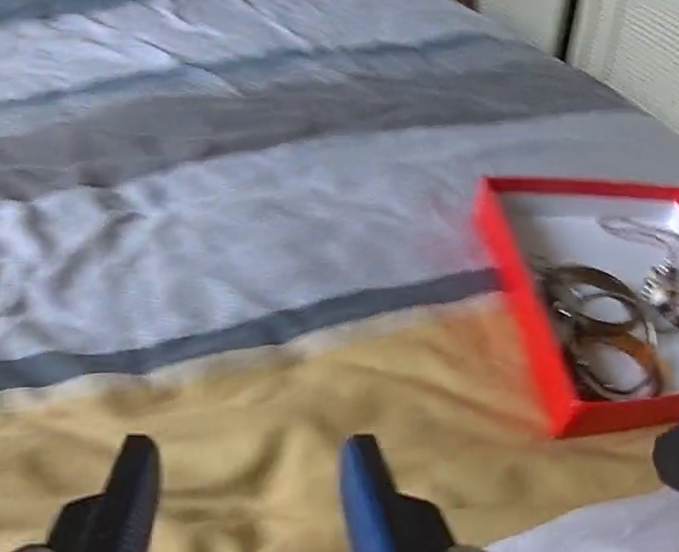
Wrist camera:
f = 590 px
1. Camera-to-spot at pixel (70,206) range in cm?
43.2 centimetres
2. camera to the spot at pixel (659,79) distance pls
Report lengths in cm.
126.4 centimetres
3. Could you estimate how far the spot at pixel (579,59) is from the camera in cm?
151.4 centimetres
